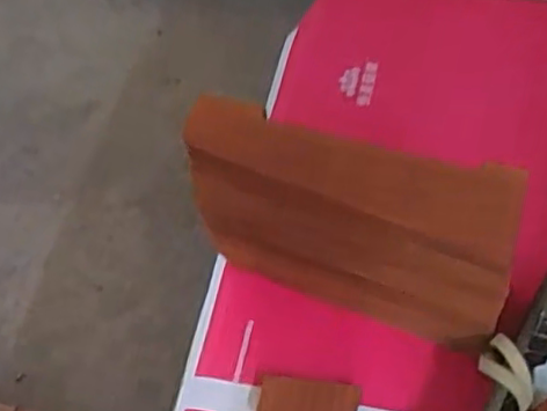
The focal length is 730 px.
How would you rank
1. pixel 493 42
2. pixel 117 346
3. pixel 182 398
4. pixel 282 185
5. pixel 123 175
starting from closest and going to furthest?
1. pixel 282 185
2. pixel 182 398
3. pixel 493 42
4. pixel 117 346
5. pixel 123 175

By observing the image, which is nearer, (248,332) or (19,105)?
(248,332)

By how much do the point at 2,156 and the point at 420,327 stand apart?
1239 millimetres

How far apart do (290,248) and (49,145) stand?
1.18 m

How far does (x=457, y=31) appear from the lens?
2.771ft

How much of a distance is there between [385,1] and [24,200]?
0.96 m

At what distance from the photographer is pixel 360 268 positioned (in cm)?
54.3

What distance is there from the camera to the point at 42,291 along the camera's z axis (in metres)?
1.44

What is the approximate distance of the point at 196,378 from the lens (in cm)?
60.0

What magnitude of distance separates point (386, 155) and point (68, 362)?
102.1 centimetres

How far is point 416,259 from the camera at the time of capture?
505 millimetres

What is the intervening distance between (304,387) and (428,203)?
18.5 centimetres

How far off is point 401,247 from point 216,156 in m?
0.15

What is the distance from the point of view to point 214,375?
1.982ft

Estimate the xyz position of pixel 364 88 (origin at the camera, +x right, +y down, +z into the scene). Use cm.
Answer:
(9.7, -12.3, 79.4)

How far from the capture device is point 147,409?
1.32 m

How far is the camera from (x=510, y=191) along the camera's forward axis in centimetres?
48.4

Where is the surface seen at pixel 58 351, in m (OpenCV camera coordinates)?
(-0.405, 0.276, 1.380)

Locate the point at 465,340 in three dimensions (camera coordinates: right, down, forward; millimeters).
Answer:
(153, 108, 570)

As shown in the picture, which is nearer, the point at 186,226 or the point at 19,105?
the point at 186,226

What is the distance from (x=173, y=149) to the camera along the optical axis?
1.54 meters

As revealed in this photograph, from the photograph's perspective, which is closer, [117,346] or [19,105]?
[117,346]

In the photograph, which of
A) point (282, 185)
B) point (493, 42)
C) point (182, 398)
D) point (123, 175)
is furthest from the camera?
point (123, 175)
